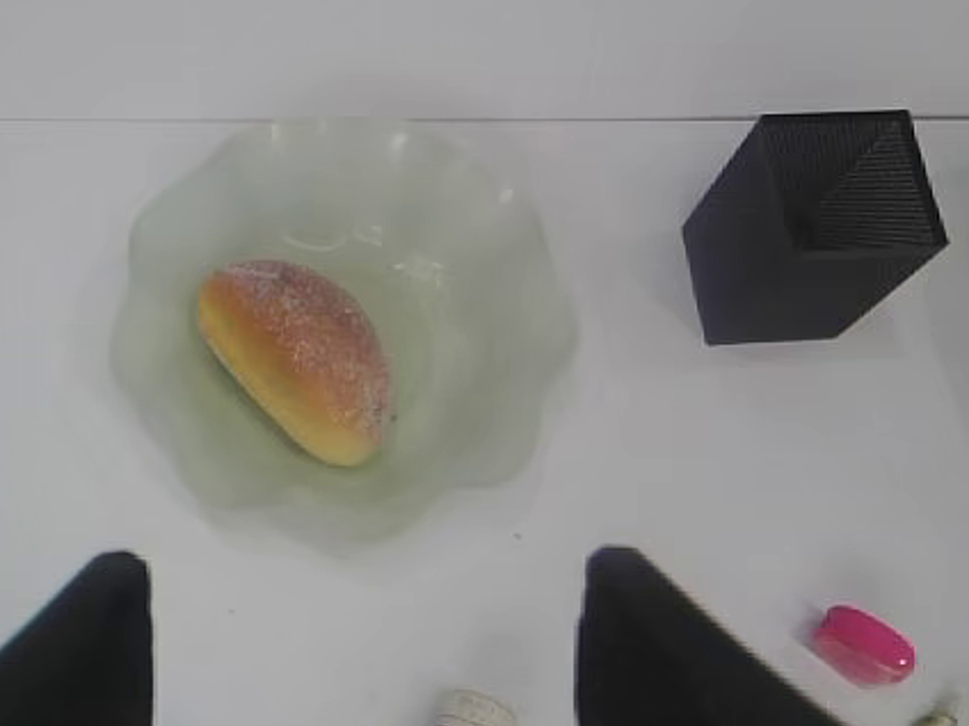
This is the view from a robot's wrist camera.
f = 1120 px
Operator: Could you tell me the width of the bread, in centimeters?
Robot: 7
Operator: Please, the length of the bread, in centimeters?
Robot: 11
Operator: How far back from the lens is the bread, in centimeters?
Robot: 51
